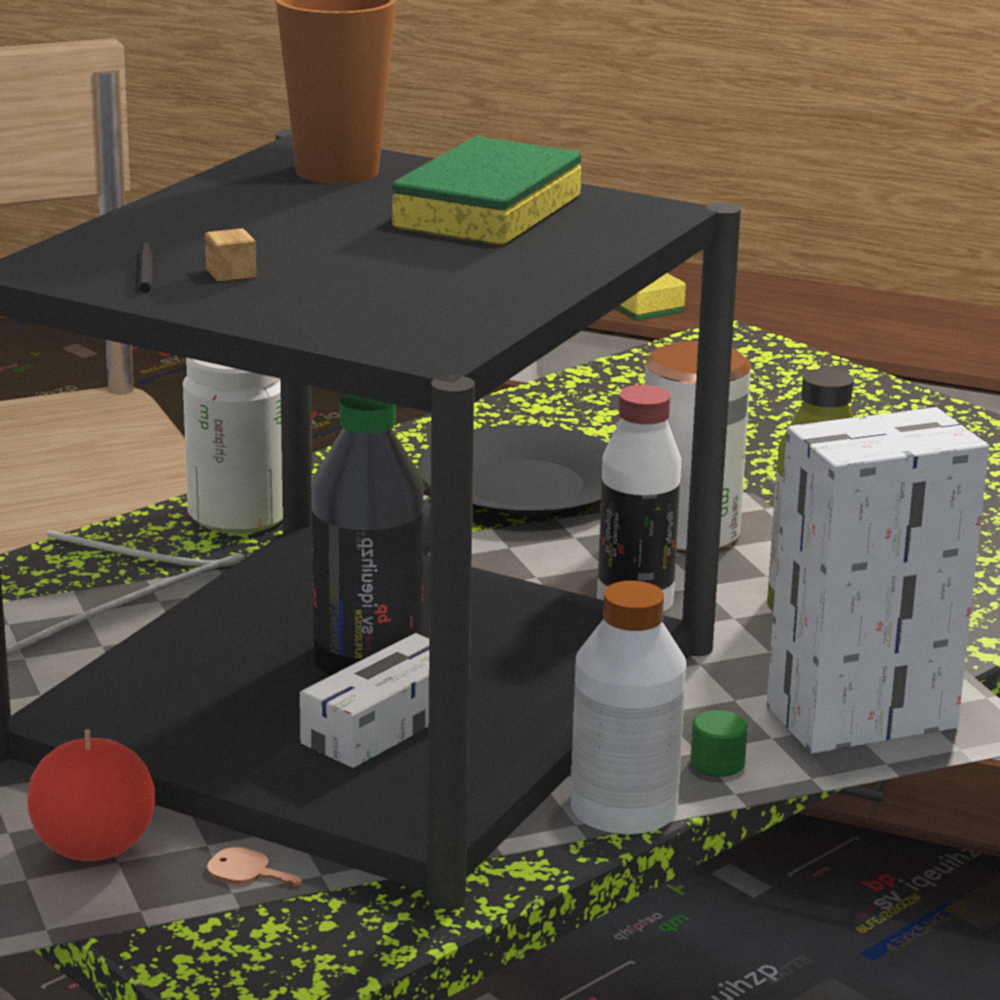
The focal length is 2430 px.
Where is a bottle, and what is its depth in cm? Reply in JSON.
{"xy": [365, 539], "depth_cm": 131.1}
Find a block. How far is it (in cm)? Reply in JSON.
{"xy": [230, 255], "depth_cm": 118.5}
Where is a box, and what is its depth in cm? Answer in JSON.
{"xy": [369, 704], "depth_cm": 125.8}
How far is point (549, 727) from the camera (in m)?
1.305
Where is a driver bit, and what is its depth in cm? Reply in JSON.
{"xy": [145, 268], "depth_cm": 118.8}
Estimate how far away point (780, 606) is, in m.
1.330
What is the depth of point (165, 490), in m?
2.456
